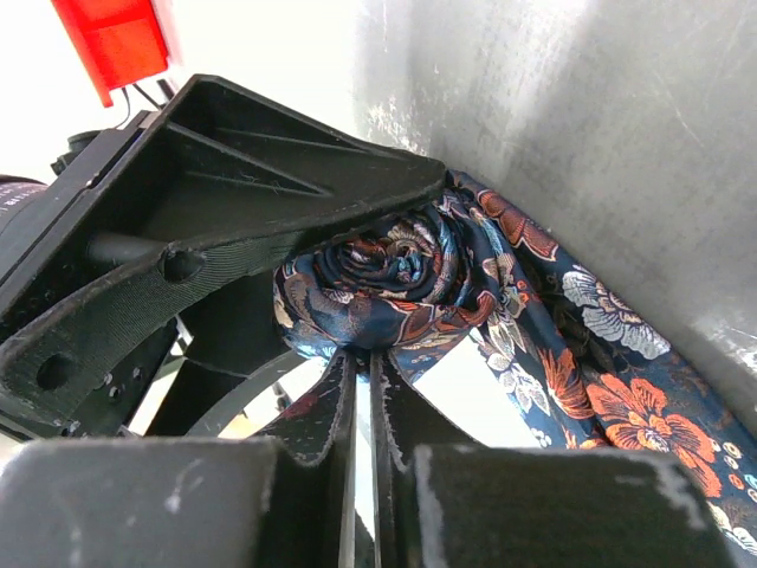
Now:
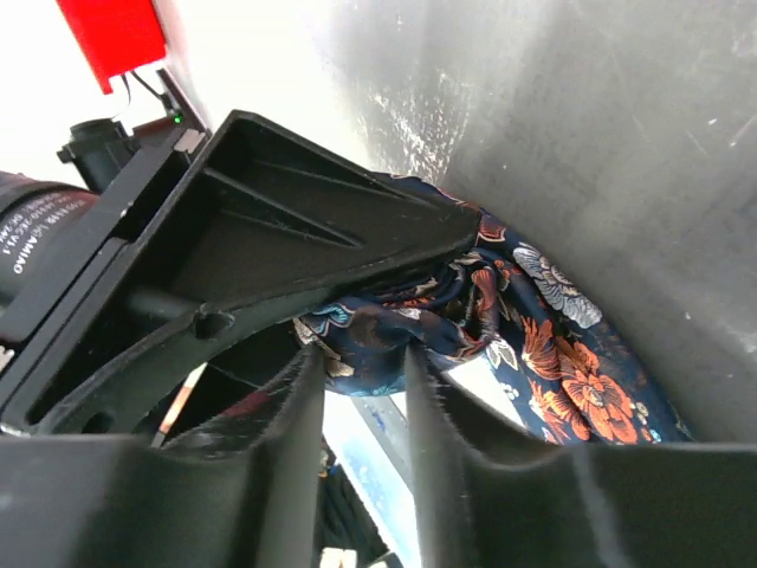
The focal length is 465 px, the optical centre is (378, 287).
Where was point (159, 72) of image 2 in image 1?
[159, 83]
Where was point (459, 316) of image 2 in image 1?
moved
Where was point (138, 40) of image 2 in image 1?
[139, 52]
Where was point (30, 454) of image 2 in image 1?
on the gripper
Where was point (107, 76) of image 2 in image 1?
[107, 89]
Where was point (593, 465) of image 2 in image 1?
on the gripper
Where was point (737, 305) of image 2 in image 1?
out of view
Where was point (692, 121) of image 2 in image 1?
out of view
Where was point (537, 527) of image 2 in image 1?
on the gripper
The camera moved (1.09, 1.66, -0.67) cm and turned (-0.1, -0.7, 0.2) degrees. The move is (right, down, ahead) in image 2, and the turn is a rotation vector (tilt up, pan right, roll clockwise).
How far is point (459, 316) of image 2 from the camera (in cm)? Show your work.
In image 1: it moved, so can't triangulate
Depth: about 13.6 cm
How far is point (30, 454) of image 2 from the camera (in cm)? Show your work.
In image 1: it moves with the camera, so can't triangulate
Depth: about 3.3 cm
